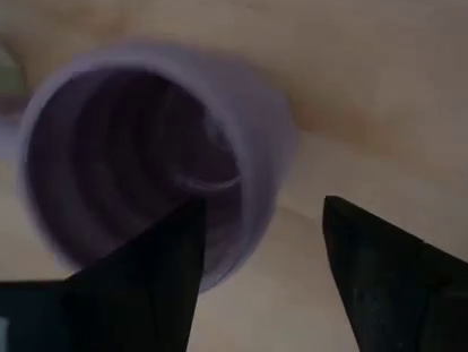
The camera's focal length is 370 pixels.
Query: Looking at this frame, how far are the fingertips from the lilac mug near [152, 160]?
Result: 83 mm
